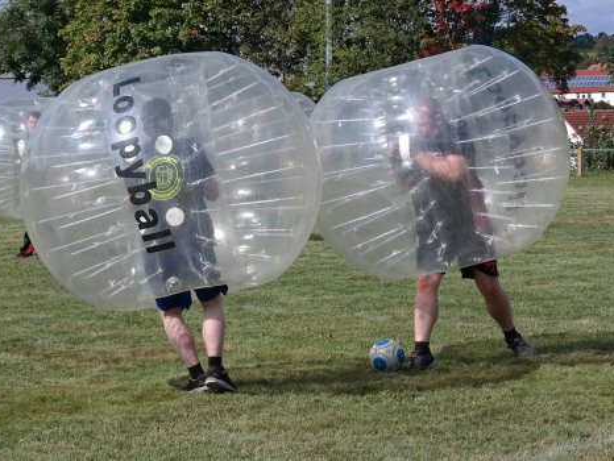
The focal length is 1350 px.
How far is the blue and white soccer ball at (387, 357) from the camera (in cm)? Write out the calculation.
Opposite edges: (369, 354), (405, 354)
Physical span ≈ 23.4 cm
Span in the image = 405 - 369 = 36 px
Distance = focal length * physical span / span in the image = 1350 * 23.4 / 36 = 877.5 cm
